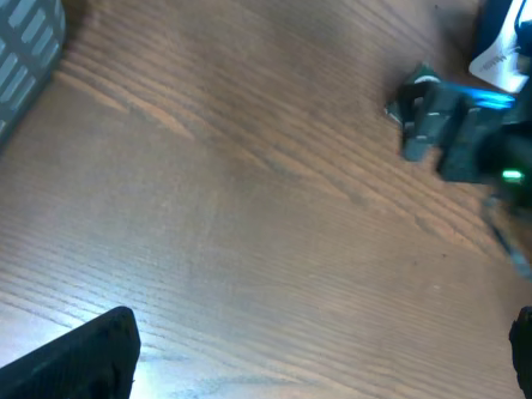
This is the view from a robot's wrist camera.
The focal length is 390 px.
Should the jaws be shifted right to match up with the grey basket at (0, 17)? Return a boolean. False
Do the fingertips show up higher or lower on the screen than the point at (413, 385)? Higher
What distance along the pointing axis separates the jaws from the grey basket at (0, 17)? ~14.9 centimeters
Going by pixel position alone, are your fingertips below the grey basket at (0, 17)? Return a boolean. True
